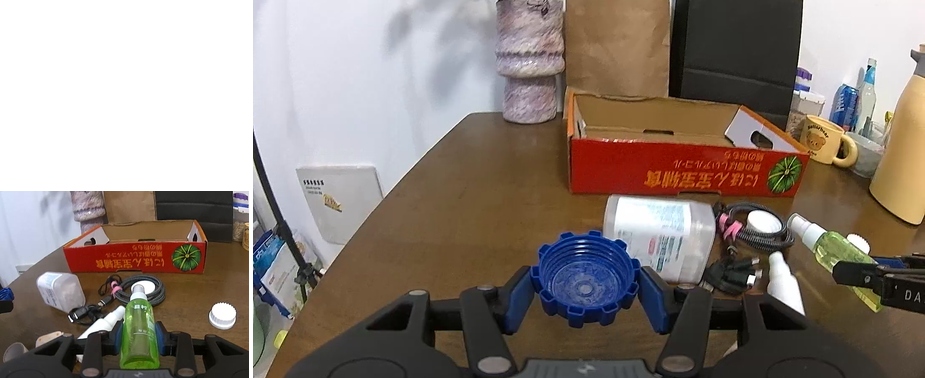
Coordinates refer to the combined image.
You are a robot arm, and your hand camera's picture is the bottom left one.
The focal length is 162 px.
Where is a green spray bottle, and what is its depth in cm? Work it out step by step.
Pixel: (140, 325)
Opposite edges: (123, 329), (155, 329)
Size in pixels = 155 - 123 = 32 px
Actual size ≈ 2.5 cm
Depth = focal length * actual size / size in pixels = 162 * 2.5 / 32 = 12.7 cm
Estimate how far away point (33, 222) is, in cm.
78.2
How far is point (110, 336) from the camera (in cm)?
9.9
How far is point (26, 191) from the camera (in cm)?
66.9
